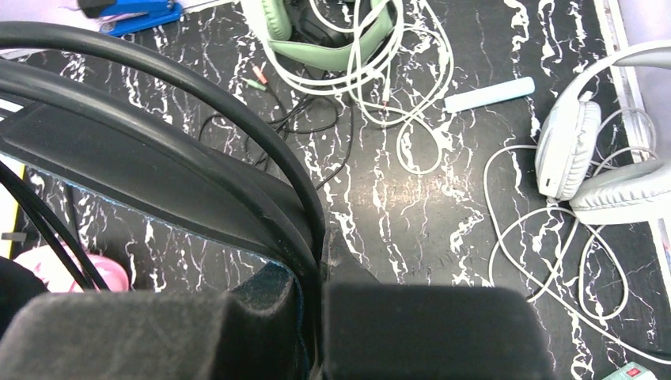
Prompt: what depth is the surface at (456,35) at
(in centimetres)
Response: 50.2

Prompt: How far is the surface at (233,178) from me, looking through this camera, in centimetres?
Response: 8.8

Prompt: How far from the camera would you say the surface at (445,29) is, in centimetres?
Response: 50.5

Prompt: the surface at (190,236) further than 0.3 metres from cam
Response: yes

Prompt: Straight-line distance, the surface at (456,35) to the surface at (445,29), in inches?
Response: 0.7

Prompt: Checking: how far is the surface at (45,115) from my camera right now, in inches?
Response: 3.3

